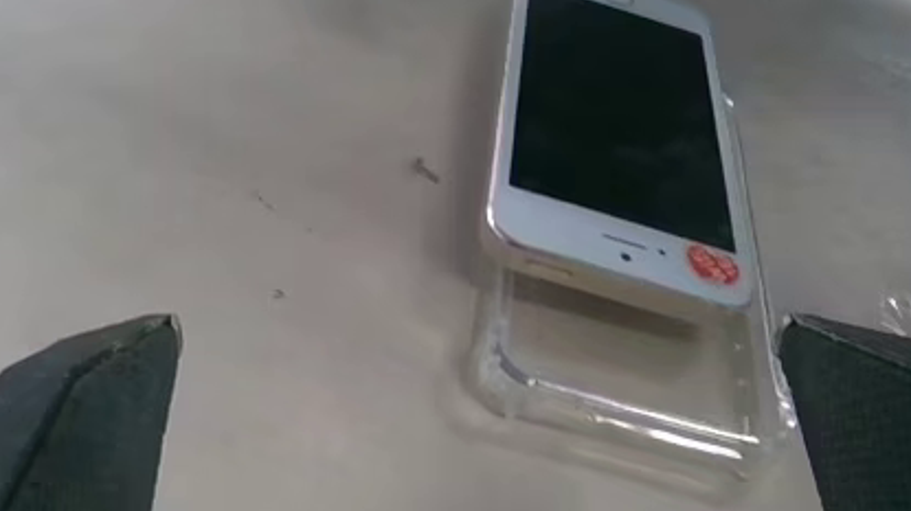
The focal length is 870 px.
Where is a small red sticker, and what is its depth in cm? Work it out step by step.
Location: (710, 264)
Opposite edges: (687, 256), (738, 276)
Apparent size = √((738 − 687)² + (276 − 256)²) = 55 px
Physical size ≈ 1.1 cm
Distance from the camera = focal length × physical size / apparent size = 870 × 1.1 / 55 = 17.4 cm
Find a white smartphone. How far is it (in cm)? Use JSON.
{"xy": [615, 202], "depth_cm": 17.1}
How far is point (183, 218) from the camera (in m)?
0.16
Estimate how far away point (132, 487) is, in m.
0.09
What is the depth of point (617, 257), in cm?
16.0
